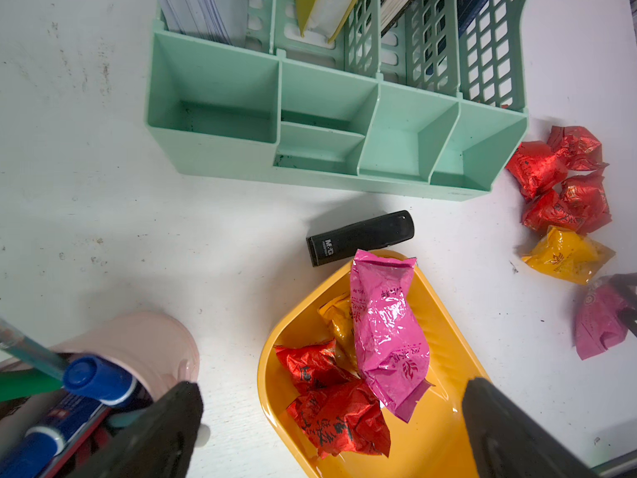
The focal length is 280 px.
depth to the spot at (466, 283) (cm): 33.4
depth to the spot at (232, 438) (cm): 26.0
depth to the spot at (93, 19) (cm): 26.2
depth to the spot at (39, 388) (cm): 14.4
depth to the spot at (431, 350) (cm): 29.5
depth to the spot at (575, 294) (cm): 37.8
